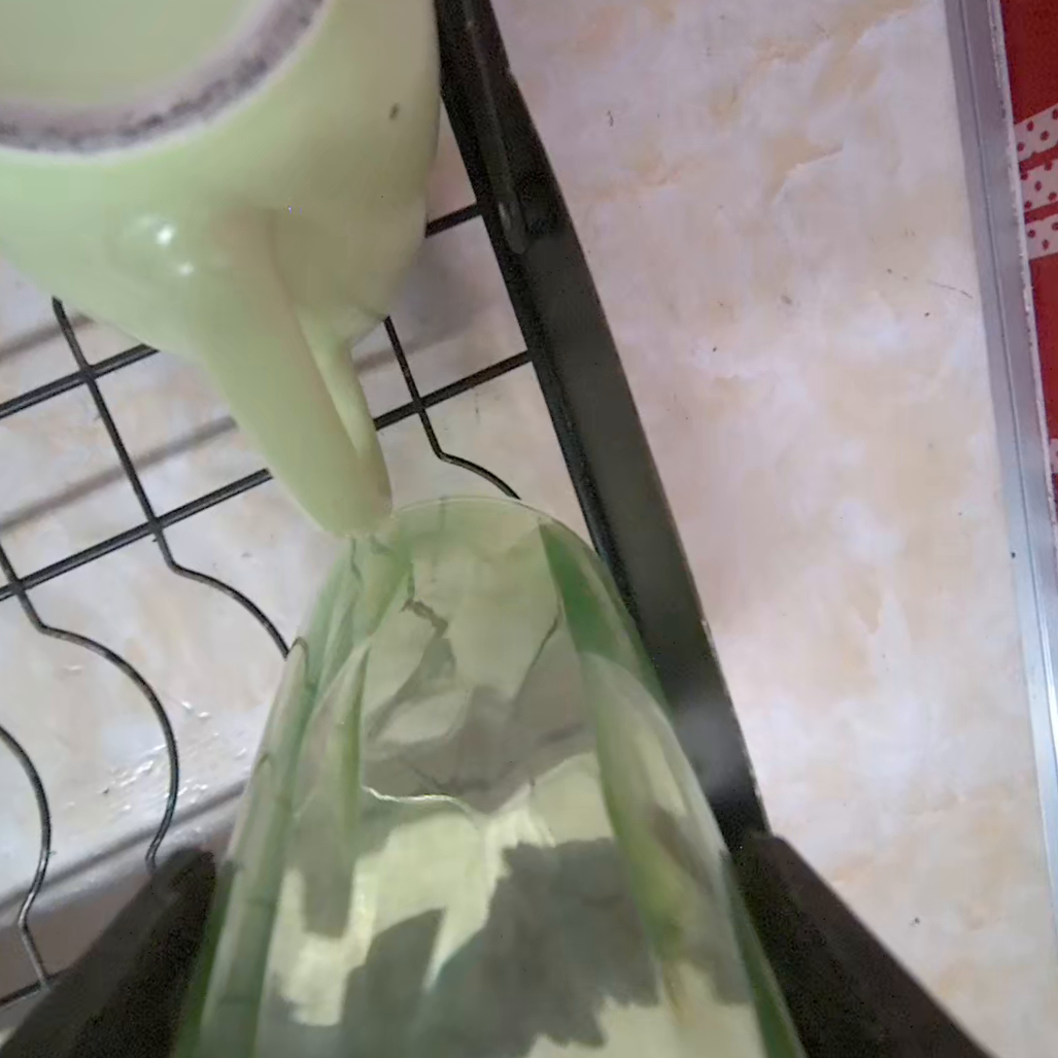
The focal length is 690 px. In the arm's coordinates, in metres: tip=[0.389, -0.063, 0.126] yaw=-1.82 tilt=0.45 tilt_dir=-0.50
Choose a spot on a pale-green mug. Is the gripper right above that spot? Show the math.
Pale-green mug: at (138, 173)
Where the gripper would land: (430, 682)
Error right in the image ≈ -0.039 m
Error up in the image ≈ 0.084 m
Image right, in the arm's axes = (cos(yaw), sin(yaw)) = (cos(-1.82), sin(-1.82)) = (-0.247, -0.969)
Image up, in the arm's axes = (-sin(yaw), cos(yaw)) = (0.969, -0.247)
Move = error right * image right + error up * image up = -0.039 * (-0.247, -0.969) + 0.084 * (0.969, -0.247) = (0.091, 0.017) m
Goal = tip + move = (0.389, -0.063) + (0.091, 0.017) = (0.480, -0.046) m
Length of the move = sqrt(0.091^2 + 0.017^2) = 0.093 m
Lined up (within 0.02 m)? 0.093 >= 0.02, so no
